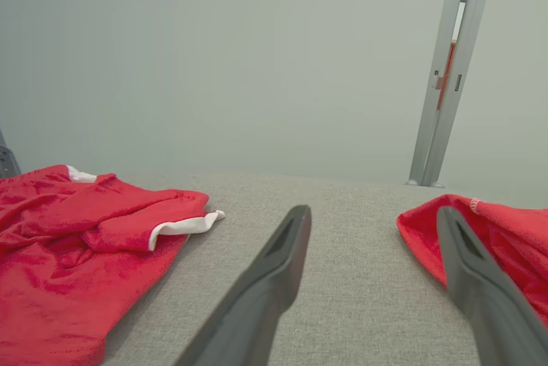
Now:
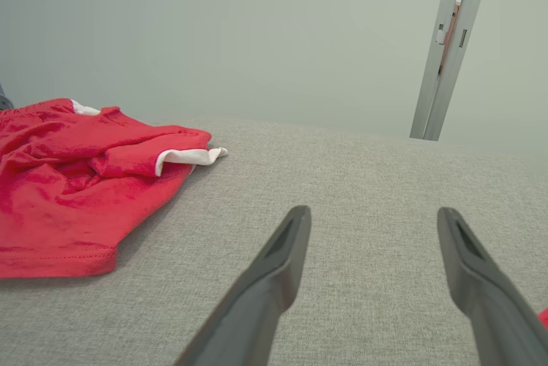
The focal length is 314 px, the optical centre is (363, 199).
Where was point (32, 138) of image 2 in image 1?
[24, 213]
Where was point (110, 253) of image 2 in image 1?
[98, 346]
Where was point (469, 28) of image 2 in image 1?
[464, 70]
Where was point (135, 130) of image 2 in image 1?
[131, 197]
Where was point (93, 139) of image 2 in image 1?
[86, 213]
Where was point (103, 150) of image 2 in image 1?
[96, 224]
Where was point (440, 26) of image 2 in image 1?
[435, 72]
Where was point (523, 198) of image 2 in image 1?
hidden
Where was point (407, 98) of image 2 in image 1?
[405, 140]
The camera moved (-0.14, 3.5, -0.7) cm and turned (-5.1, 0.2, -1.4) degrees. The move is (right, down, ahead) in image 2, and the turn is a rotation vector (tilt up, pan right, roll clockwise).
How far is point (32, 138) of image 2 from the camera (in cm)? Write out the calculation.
In image 1: (24, 213)
Lens distortion: too large to triangulate
Depth ≈ 25.4 cm
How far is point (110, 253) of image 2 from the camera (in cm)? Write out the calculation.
In image 1: (98, 346)
Lens distortion: too large to triangulate
Depth ≈ 20.1 cm
